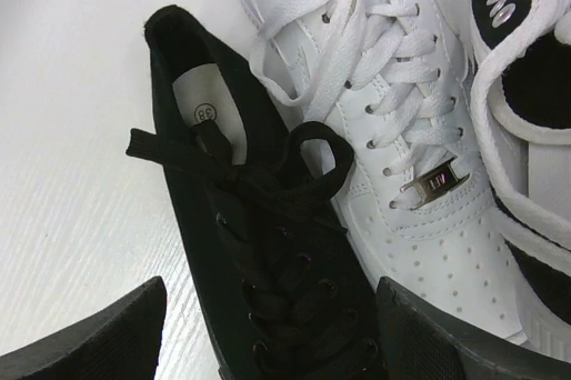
Along the image's vertical axis, the white sneaker at pixel 371,56 is displaced from the black shoe at pixel 288,299 in this direction: up.
In image coordinates, the white sneaker at pixel 371,56 lies on the following side of the gripper: right.
